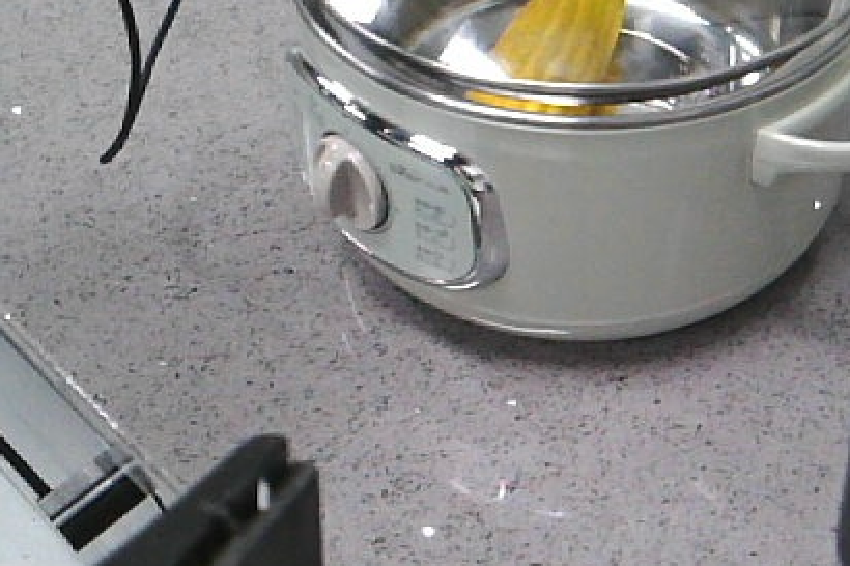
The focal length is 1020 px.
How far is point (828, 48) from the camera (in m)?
0.359
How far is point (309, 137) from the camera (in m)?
0.402
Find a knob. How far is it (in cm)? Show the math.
Pixel: (347, 187)
Endpoints: (315, 156), (381, 222)
Size in the image = √((381 − 315)² + (222 − 156)²) = 93 px
Real size ≈ 3.4 cm
Depth = focal length × real size ÷ size in the image = 1020 × 3.4 ÷ 93 = 37.3 cm
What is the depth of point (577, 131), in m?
0.334
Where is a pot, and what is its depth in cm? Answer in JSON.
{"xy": [629, 204], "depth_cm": 35.7}
